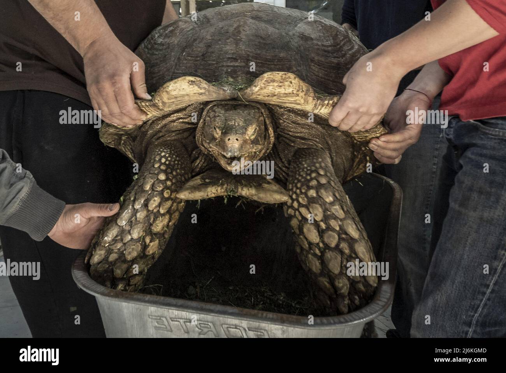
How far would I have to move to get from the metal tub at (256,322) to the giant tortoise at (241,124) in a straight line? Answer in m. Round it.
=> Roughly 0.33 metres.
Looking at this photo, is the giant tortoise farther from the camera than the metal tub? True or false?
=> True
Which of the point at (438,268) or the point at (211,237) is the shorter distance from the camera?
=> It looks like the point at (438,268) is nearer.
Are the camera and the point at (290,58) separated by more than 2 metres? True or false?
=> False
camera to the point at (174,270) distance pls
Answer in m. Round it.
=> Roughly 1.03 metres from the viewpoint.
Roughly how far is the point at (438,268) from the point at (290,58) in the actual scene? Answer in m. Round it.
=> Approximately 0.43 metres.
How far are the point at (211,237) and the point at (174,270) from each other? Answer in m. Round it.
=> Somewhere around 0.12 metres.
